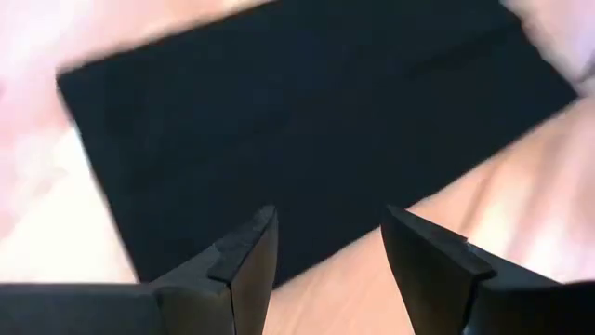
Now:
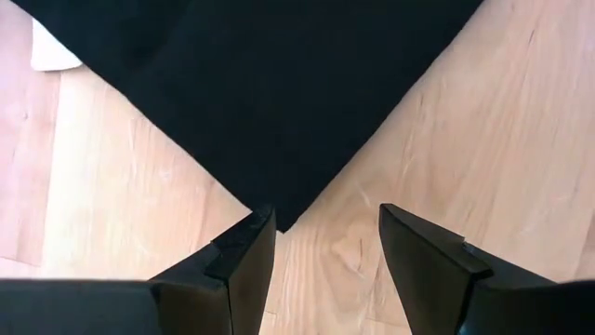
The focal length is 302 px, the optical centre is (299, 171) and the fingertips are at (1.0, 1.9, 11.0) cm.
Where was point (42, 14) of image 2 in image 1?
[85, 128]
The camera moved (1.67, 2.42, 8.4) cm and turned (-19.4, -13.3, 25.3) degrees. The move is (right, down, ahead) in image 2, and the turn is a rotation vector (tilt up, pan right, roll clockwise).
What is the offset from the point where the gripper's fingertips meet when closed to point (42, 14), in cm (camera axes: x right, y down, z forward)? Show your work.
In image 1: (85, 128)
Lens distortion: small
With the camera's turn undone = (85, 128) rotated by (19.4, 13.3, -25.3) degrees = (148, 109)
Parallax in x = 148 - 42 = 106 px
Pixels from centre = 148 - 299 = -151 px
Depth = (focal length · move right - pixels from centre · move ahead) / parallax = (302 · 1.67 - (-151) · 8.4) / 106 = (504.34 - (-1268.4)) / 106 = 1772.74 / 106 = 16.7 cm
Right of the camera ≈ -14.4 cm
Down from the camera ≈ -8.8 cm
From the fingertips = (right, down, depth) - fingertips = (-14.4, -8.8, 16.7) - (1.0, 1.9, 11.0) = (-15.4, -10.7, 5.7) cm
Would the fingertips close on that exact spot? no
